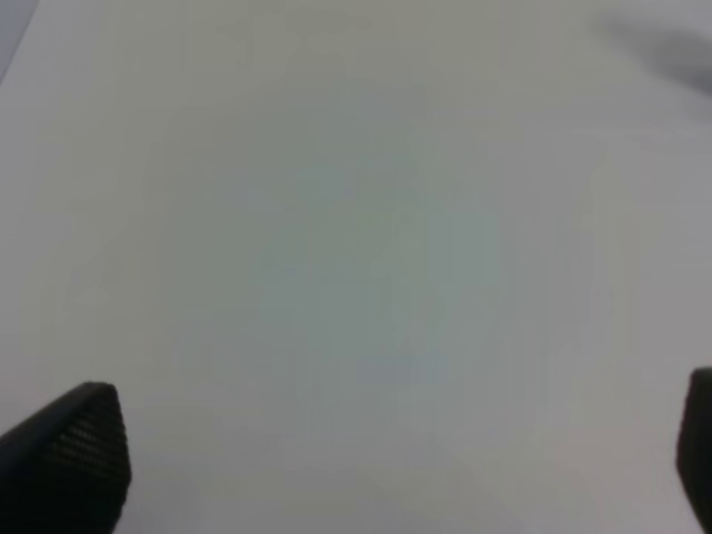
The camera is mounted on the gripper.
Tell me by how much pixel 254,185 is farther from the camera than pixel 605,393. 102 millimetres.
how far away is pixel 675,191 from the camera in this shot 430 millimetres.
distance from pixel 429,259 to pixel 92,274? 199 millimetres.
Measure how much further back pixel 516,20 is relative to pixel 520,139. 79 millimetres.
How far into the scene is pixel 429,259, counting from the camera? 402 millimetres.
